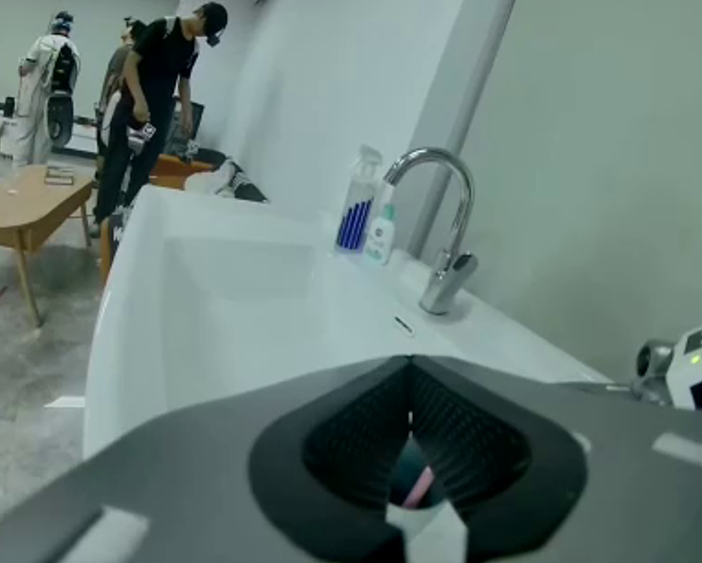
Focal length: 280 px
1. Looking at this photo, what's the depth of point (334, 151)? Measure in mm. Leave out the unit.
859
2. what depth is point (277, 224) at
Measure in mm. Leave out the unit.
667
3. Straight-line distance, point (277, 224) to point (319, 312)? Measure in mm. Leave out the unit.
237
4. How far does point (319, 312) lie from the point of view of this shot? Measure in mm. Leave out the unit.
602
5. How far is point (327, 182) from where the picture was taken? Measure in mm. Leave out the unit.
891
